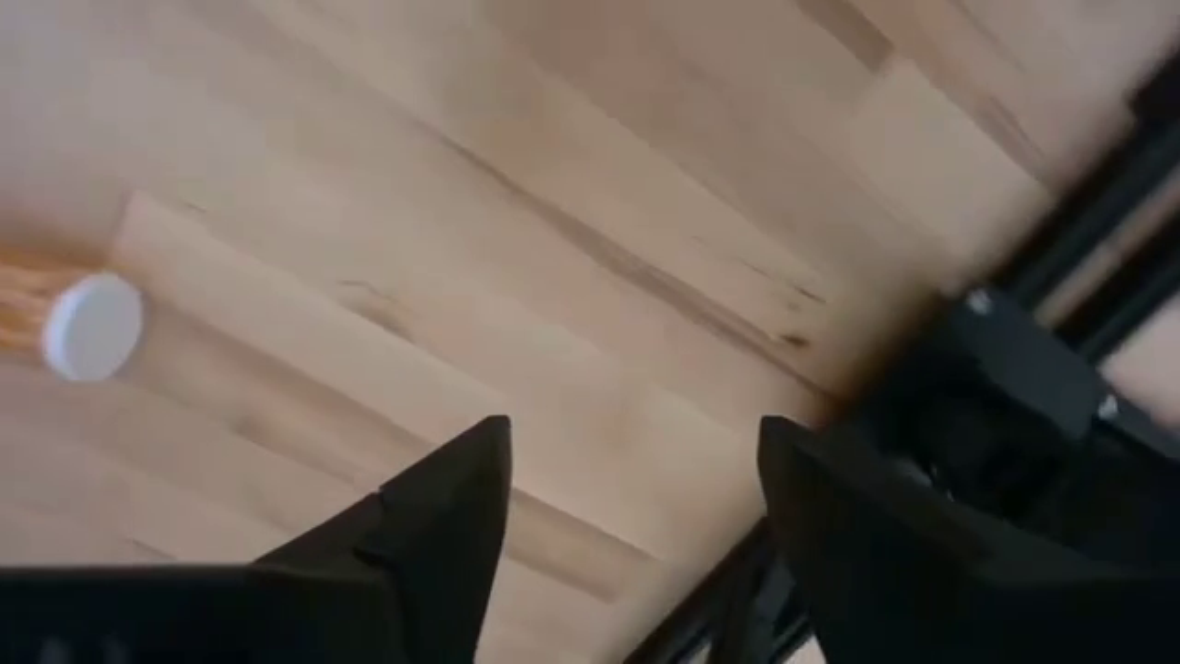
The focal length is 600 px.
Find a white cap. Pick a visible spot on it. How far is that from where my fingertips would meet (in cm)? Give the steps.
Where the fingertips would meet: pixel (642, 437), depth ≈ 10.9 cm
White cap: pixel (93, 331), depth ≈ 24.5 cm
Ahead = object depth - fingertip depth = 24.5 - 10.9 = 13.6 cm
Right of the fingertips ≈ -21.4 cm
Down from the fingertips ≈ -2.0 cm
Total distance = √(ahead² + right² + down²) = √(13.6² + (-21.4)² + (-2.0)²) = 25.4 cm
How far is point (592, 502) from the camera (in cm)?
33.8
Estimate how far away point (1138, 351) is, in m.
0.317
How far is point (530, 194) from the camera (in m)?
0.268
